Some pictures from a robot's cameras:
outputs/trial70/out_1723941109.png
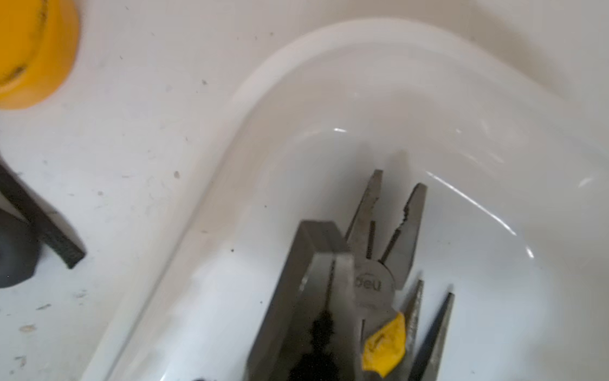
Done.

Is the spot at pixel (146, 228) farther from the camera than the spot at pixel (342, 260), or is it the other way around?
spot at pixel (146, 228)

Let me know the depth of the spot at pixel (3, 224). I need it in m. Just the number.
0.126

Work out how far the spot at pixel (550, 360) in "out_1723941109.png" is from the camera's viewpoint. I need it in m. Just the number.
0.177

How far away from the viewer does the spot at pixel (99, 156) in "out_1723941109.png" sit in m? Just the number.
0.144

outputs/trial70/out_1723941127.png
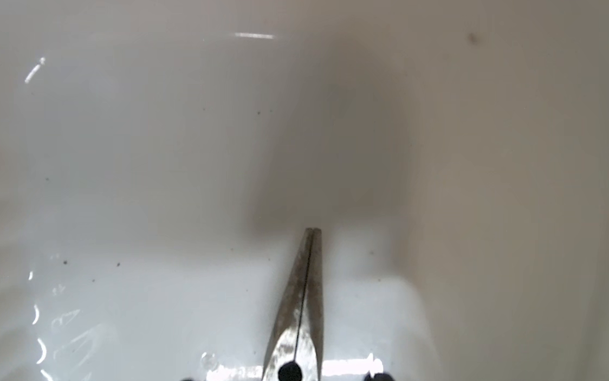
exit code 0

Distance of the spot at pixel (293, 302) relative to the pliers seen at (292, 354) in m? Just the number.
0.015

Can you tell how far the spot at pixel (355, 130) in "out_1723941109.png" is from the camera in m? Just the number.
0.162

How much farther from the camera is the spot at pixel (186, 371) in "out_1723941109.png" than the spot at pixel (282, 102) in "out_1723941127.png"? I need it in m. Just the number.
0.032

